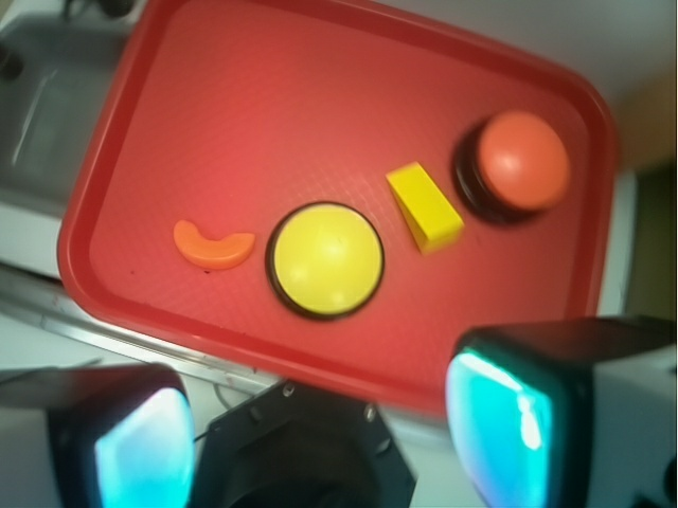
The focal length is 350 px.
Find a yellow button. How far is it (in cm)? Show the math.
Pixel: (324, 260)
Edge pixels: (325, 202), (325, 320)
Span in the image = 320 - 202 = 118 px
Physical span ≈ 7.9 cm
Distance from the camera = focal length * physical span / span in the image = 350 * 7.9 / 118 = 23.4 cm
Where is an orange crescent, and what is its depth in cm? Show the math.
Pixel: (213, 245)
Edge pixels: (174, 241), (248, 256)
Span in the image = sqrt((248 - 174)^2 + (256 - 241)^2) = 76 px
Physical span ≈ 5.5 cm
Distance from the camera = focal length * physical span / span in the image = 350 * 5.5 / 76 = 25.3 cm
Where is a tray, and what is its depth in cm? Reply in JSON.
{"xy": [318, 62], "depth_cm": 27.9}
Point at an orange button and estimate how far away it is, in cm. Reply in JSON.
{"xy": [520, 161], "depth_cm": 23.6}
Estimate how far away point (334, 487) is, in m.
0.181
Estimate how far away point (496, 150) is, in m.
0.237
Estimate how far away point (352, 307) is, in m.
0.233
